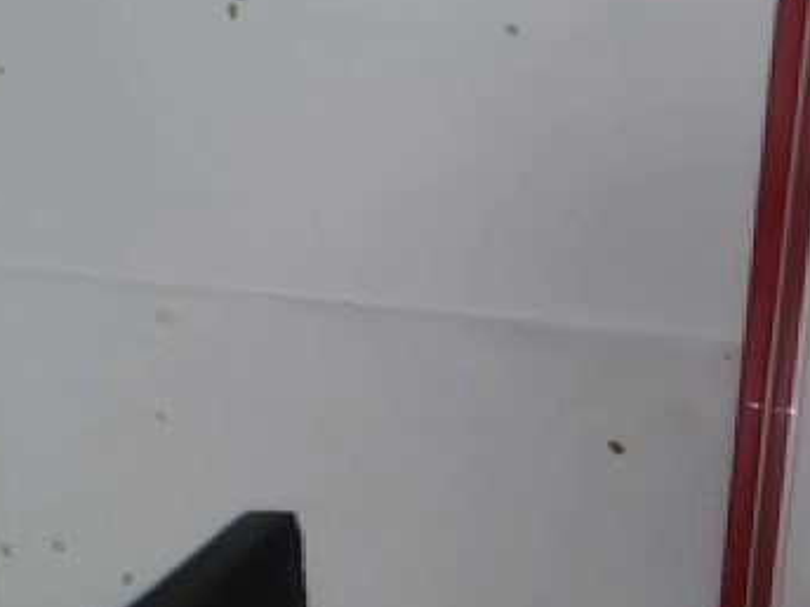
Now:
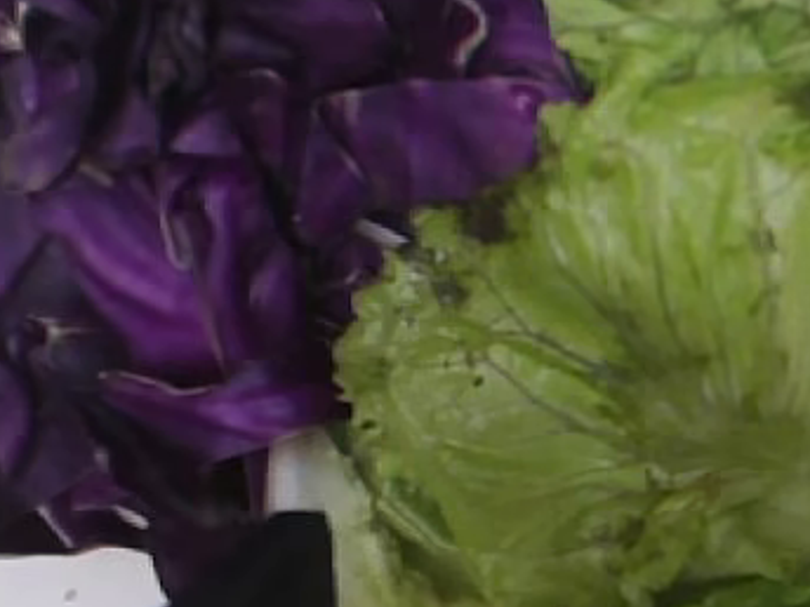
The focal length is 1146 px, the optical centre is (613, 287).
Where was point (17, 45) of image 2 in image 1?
out of view
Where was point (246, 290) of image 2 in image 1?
out of view
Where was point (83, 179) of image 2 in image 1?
out of view
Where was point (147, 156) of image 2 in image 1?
out of view
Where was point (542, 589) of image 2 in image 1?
out of view
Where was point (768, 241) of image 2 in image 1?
out of view
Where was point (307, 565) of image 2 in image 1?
on the gripper
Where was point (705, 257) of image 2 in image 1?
out of view
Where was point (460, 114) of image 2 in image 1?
out of view
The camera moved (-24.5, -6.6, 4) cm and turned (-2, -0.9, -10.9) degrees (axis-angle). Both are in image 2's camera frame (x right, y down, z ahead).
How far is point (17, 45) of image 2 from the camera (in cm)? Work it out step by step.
Match in image 1: out of view, so can't triangulate
Depth ≈ 17.2 cm
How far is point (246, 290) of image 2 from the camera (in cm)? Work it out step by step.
Match in image 1: out of view, so can't triangulate
Depth ≈ 17.4 cm
